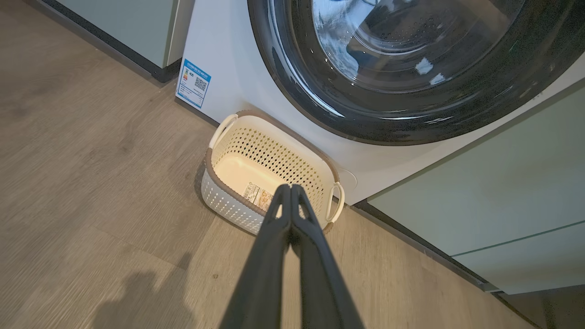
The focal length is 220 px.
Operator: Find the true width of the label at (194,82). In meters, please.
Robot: Approx. 0.073m
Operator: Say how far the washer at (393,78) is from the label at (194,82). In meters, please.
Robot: Approx. 0.437m
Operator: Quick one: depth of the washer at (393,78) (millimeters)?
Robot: Approx. 406mm
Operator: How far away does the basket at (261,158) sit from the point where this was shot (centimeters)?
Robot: Approx. 59.6cm
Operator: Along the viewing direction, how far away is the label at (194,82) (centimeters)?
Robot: Approx. 52.9cm
